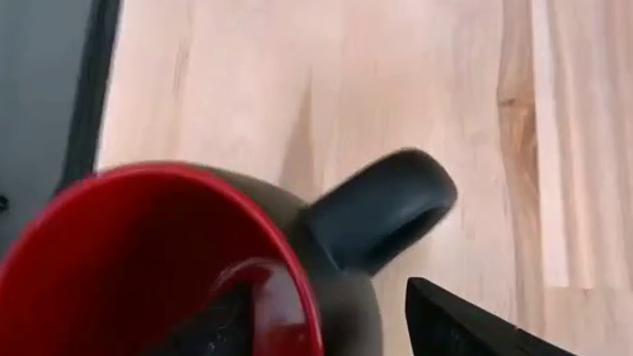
width of the handle at column 381, row 210 in scene	2.3 centimeters
measured depth of the dark red mug at column 164, row 230	13.6 centimeters
depth reading for the handle at column 381, row 210	10.2 centimeters
